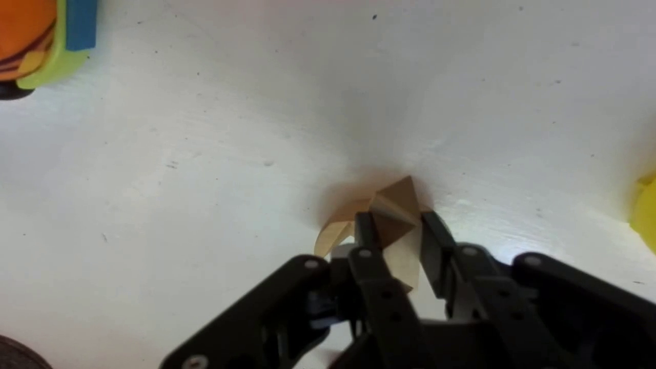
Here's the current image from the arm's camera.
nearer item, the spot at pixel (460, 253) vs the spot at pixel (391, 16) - the spot at pixel (460, 253)
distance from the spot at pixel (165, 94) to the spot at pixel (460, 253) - 15 cm
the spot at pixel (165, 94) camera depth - 18 cm
